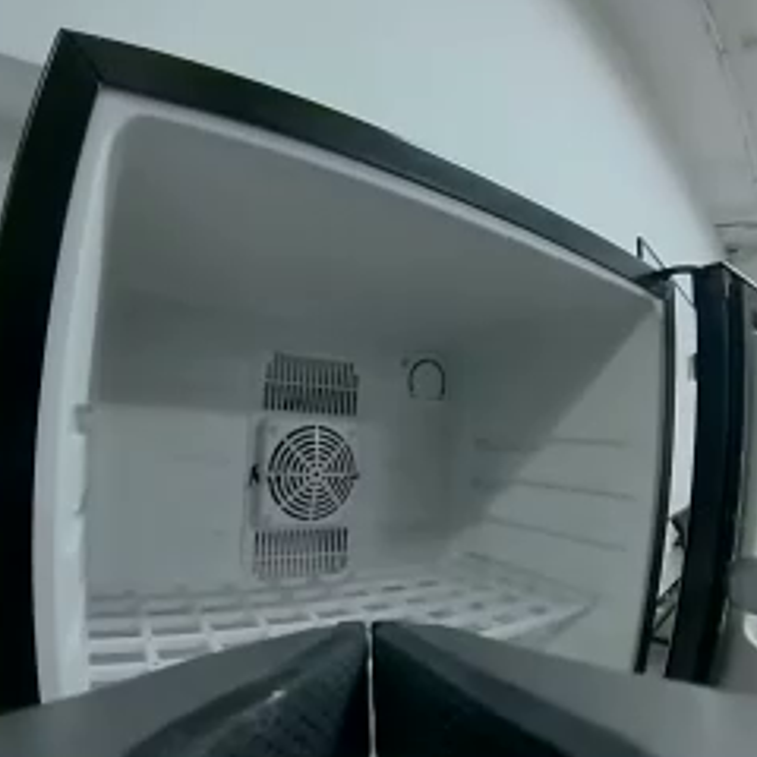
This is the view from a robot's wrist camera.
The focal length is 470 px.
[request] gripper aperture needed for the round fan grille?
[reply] 3.2 inches
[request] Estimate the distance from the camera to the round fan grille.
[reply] 15.5 inches
